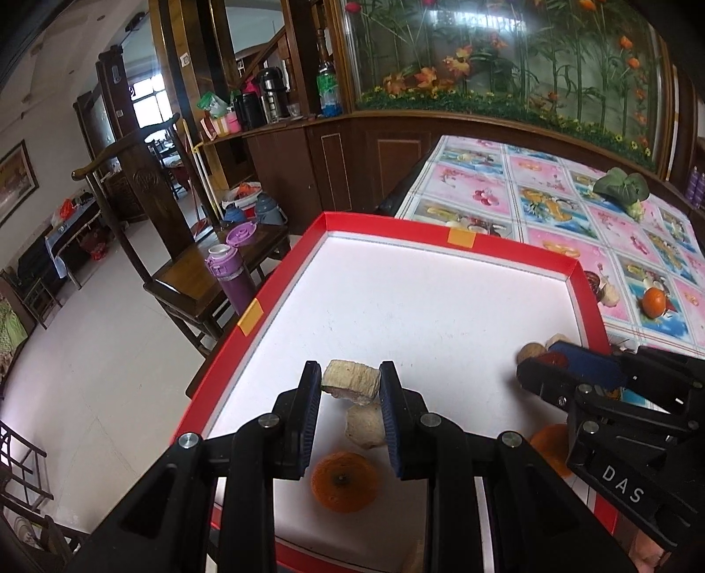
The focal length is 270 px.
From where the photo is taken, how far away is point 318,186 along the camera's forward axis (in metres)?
1.410

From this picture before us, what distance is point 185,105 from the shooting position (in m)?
1.287

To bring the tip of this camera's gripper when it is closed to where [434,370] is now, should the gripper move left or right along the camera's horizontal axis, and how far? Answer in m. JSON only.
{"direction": "right", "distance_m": 0.054}

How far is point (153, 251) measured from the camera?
2047 mm

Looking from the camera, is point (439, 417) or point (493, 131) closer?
point (439, 417)

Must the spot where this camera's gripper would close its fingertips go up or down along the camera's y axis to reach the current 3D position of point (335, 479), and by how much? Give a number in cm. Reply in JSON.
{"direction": "down", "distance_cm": 4.8}

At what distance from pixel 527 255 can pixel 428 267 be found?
9.8cm

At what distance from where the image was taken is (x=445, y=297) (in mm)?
204

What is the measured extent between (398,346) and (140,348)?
1.606m

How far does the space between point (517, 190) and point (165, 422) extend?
1.370 meters

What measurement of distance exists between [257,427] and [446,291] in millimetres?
178

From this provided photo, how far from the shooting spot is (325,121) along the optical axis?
1.153 m

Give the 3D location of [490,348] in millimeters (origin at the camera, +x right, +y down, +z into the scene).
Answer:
(98, 35, 169)

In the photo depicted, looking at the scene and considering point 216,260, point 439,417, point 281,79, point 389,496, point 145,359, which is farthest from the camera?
point 281,79

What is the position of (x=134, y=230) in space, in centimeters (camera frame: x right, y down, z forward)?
(-276.1, -86.9, 259.5)

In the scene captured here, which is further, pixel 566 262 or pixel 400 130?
pixel 400 130

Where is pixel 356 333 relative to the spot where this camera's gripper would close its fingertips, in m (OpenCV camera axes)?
(0.005, -0.010, 0.058)

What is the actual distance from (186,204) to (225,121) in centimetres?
173.0

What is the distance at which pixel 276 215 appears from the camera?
1504mm

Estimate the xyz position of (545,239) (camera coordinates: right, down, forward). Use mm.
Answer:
(235, -71, 259)

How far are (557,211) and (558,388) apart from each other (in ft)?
1.119

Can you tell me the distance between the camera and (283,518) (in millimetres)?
111

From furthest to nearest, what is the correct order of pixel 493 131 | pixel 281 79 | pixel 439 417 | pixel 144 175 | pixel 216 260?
pixel 281 79
pixel 493 131
pixel 144 175
pixel 216 260
pixel 439 417

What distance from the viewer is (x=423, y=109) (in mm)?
1042

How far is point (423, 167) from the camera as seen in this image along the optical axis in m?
0.399

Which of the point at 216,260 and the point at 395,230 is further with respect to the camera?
the point at 216,260

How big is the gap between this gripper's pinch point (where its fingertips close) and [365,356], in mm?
46
